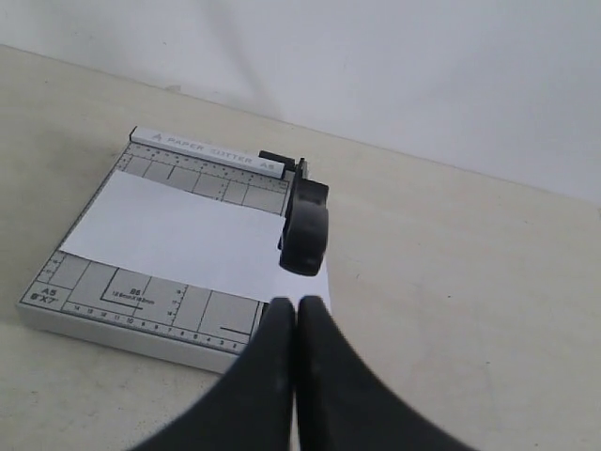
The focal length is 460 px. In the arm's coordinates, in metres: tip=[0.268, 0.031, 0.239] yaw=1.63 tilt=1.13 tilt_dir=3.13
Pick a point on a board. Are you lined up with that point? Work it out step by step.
Board: pixel (56, 303)
Where the gripper would land if it went straight down: below the image
Error right in the image ≈ -0.141 m
Error up in the image ≈ 0.128 m
Image right, in the arm's axes = (cos(yaw), sin(yaw)) = (cos(1.63), sin(1.63)) = (-0.059, 0.998)
Image up, in the arm's axes = (-sin(yaw), cos(yaw)) = (-0.998, -0.059)
Move = error right × image right + error up × image up = -0.141 × (-0.059, 0.998) + 0.128 × (-0.998, -0.059) = (-0.119, -0.148) m
New position = tip + move = (0.268, 0.031) + (-0.119, -0.148) = (0.149, -0.117) m
Distance to move = √((-0.119)² + (-0.148)²) = 0.190 m
Lined up (within 0.02 m)? 0.190 ≥ 0.02, so no
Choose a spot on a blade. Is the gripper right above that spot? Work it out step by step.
Blade: pixel (305, 226)
Where the gripper would land if it went straight down: below the image
Error right in the image ≈ 0.012 m
Error up in the image ≈ 0.073 m
Image right, in the arm's axes = (cos(yaw), sin(yaw)) = (cos(1.63), sin(1.63)) = (-0.059, 0.998)
Image up, in the arm's axes = (-sin(yaw), cos(yaw)) = (-0.998, -0.059)
Move = error right × image right + error up × image up = 0.012 × (-0.059, 0.998) + 0.073 × (-0.998, -0.059) = (-0.074, 0.008) m
New position = tip + move = (0.268, 0.031) + (-0.074, 0.008) = (0.194, 0.039) m
Distance to move = √((-0.074)² + 0.008²) = 0.074 m
Lined up (within 0.02 m)? 0.074 ≥ 0.02, so no
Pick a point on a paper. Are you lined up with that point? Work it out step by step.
Paper: pixel (179, 240)
Where the gripper would land if it went straight down: below the image
Error right in the image ≈ -0.064 m
Error up in the image ≈ 0.199 m
Image right, in the arm's axes = (cos(yaw), sin(yaw)) = (cos(1.63), sin(1.63)) = (-0.059, 0.998)
Image up, in the arm's axes = (-sin(yaw), cos(yaw)) = (-0.998, -0.059)
Move = error right × image right + error up × image up = -0.064 × (-0.059, 0.998) + 0.199 × (-0.998, -0.059) = (-0.195, -0.076) m
New position = tip + move = (0.268, 0.031) + (-0.195, -0.076) = (0.073, -0.045) m
Distance to move = √((-0.195)² + (-0.076)²) = 0.209 m
Lined up (within 0.02 m)? 0.209 ≥ 0.02, so no
